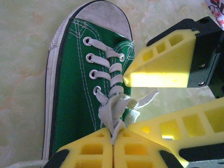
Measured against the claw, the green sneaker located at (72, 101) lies left.
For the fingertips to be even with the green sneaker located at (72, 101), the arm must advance 2 centimetres.
